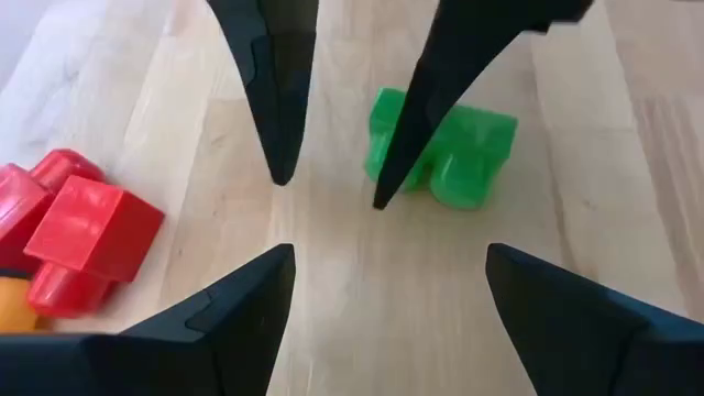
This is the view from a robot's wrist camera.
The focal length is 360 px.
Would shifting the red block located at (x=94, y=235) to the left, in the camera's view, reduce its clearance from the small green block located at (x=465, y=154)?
no
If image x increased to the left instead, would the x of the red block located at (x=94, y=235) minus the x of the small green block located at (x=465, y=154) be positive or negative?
positive
